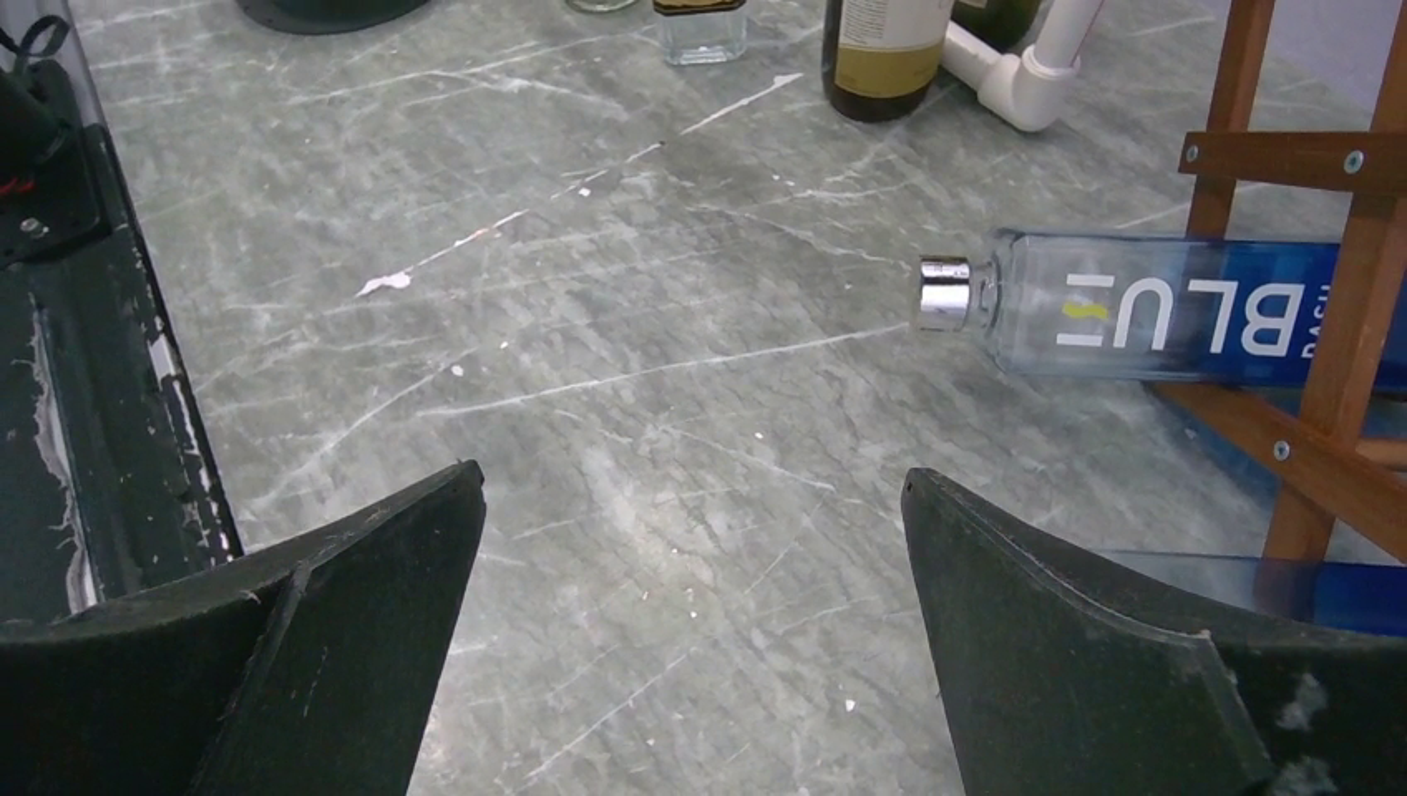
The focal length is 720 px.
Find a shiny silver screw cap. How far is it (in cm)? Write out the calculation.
Pixel: (944, 272)
Edge pixels: (940, 330), (945, 256)
Span in pixels = √((945 - 940)² + (330 - 256)²) = 74 px
True span ≈ 3.3 cm
Distance = focal length × true span / span in pixels = 720 × 3.3 / 74 = 32.1 cm
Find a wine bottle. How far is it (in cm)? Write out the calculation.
Pixel: (881, 40)
Edge pixels: (823, 61), (939, 61)
Span in pixels = 939 - 823 = 116 px
True span ≈ 7.1 cm
Distance = focal length × true span / span in pixels = 720 × 7.1 / 116 = 44.1 cm
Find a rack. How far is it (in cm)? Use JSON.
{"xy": [1331, 465], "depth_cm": 24.8}
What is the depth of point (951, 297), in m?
0.31
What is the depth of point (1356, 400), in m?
0.25
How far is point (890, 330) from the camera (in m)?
0.40
